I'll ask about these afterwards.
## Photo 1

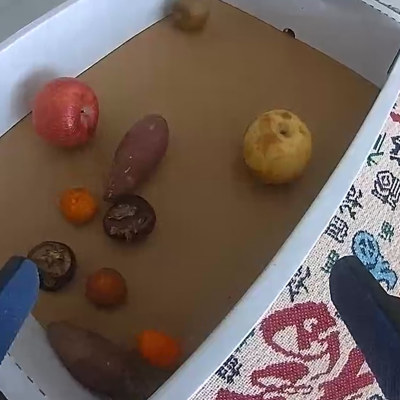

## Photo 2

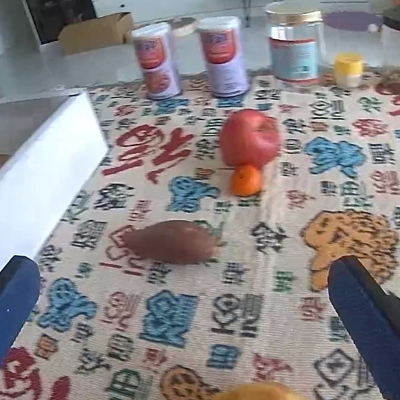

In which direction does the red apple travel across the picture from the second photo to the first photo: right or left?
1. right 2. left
2. left
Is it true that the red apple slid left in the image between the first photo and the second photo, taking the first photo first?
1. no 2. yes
1. no
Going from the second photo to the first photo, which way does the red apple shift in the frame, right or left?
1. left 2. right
1. left
